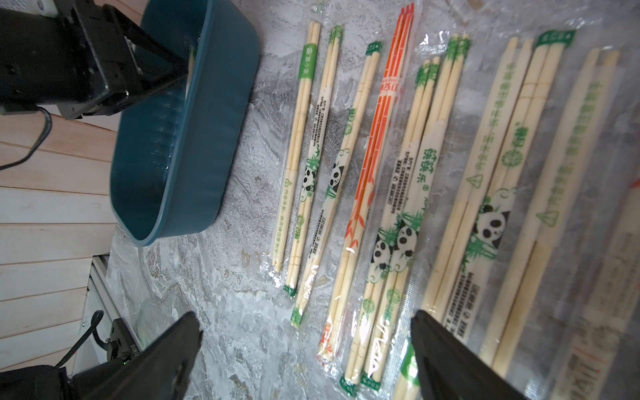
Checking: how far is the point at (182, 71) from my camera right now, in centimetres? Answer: 22.6 cm
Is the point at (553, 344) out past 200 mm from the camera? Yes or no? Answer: No
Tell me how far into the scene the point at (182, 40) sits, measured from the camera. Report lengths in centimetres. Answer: 27.6 cm
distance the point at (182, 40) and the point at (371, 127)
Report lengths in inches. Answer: 10.6 in
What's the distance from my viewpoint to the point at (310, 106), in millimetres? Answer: 191 mm
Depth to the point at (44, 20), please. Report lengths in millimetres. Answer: 147 mm
